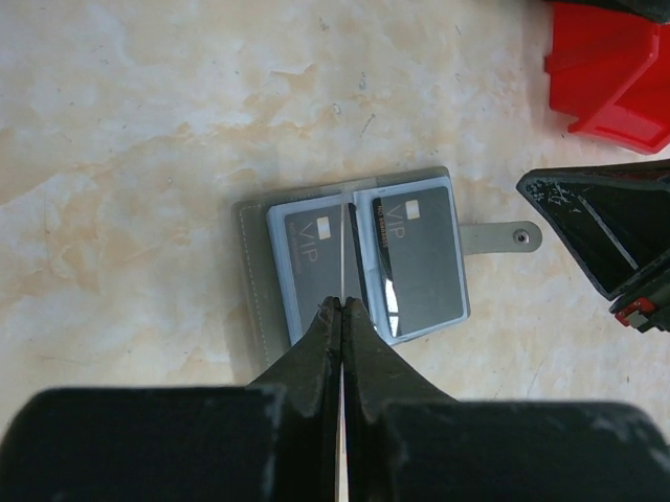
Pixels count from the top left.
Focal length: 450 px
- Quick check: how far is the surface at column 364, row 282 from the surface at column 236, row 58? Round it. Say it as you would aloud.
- Fourteen centimetres.
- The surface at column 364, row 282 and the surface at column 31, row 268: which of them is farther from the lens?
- The surface at column 364, row 282.
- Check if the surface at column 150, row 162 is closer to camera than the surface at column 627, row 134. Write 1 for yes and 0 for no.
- 1
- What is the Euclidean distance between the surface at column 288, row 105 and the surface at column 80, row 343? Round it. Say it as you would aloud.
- Fifteen centimetres.
